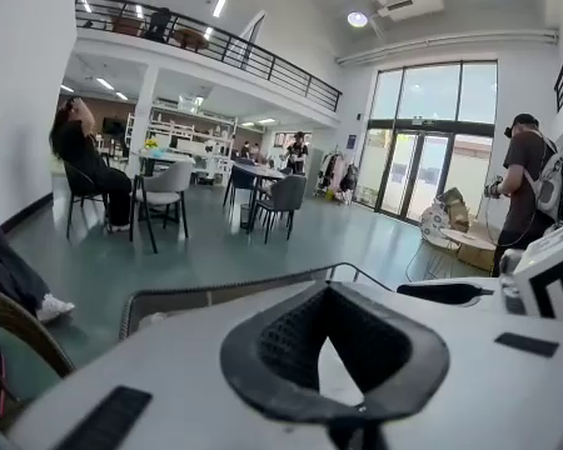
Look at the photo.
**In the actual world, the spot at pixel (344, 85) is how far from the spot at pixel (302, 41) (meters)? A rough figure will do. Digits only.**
2.0

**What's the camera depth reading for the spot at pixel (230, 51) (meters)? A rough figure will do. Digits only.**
3.3

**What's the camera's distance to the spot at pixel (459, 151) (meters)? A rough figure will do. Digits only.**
2.7

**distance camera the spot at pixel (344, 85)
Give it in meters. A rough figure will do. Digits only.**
4.8

